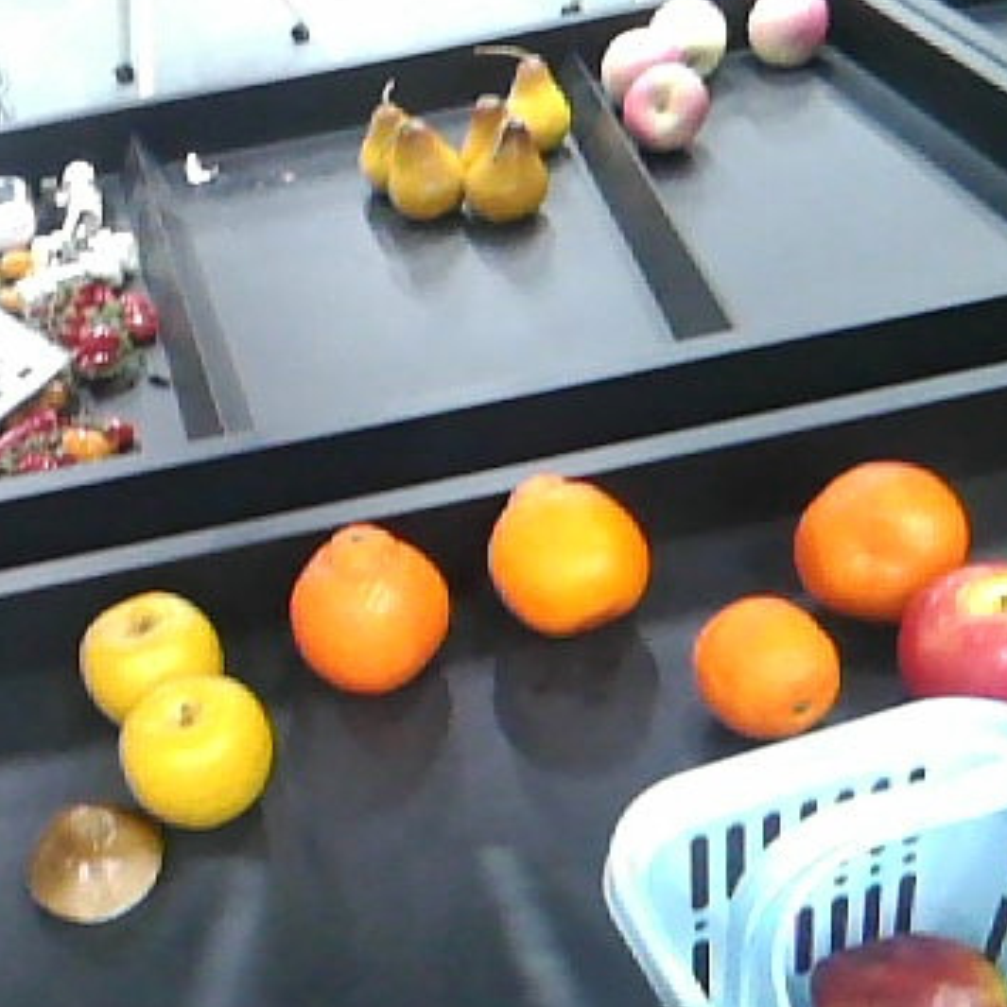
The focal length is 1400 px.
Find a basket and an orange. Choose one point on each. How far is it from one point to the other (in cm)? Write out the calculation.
Basket: at (877, 841), depth ≈ 42.3 cm
Orange: at (886, 529), depth ≈ 77.6 cm
Gap across the image ≈ 17.2 cm
Depth gap = 77.6 - 42.3 = 35.3 cm
Distance = √(gap across the image² + depth gap²) = √(17.2² + 35.3²) = 39.3 cm
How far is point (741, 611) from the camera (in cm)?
75.4
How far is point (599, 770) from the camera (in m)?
0.765
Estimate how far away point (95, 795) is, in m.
0.802
